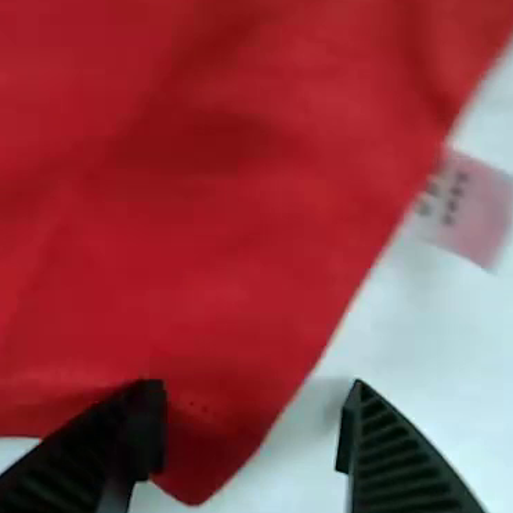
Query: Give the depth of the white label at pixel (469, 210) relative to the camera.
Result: Depth: 4.4 inches.
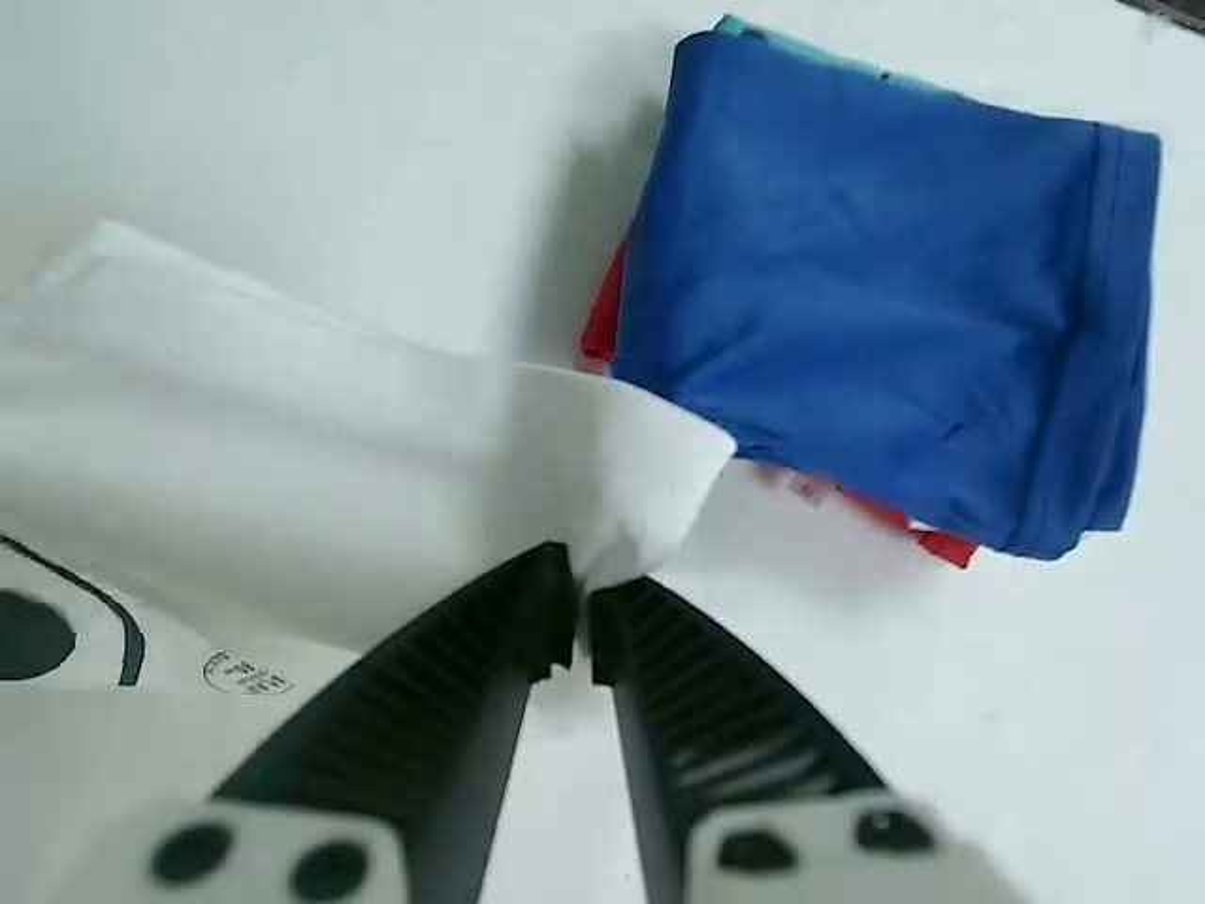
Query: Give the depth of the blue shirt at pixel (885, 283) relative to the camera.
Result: Depth: 10.5 inches.
